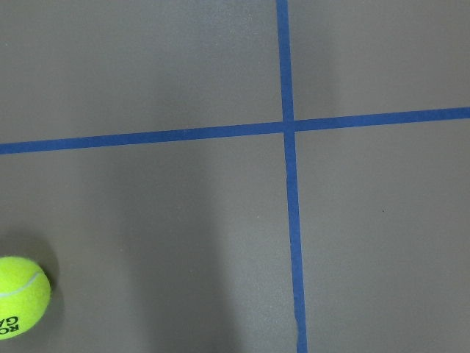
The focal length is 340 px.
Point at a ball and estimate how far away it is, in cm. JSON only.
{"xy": [25, 286], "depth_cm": 28.6}
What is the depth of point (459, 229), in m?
0.315
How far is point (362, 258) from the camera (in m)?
0.321
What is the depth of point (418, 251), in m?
0.318
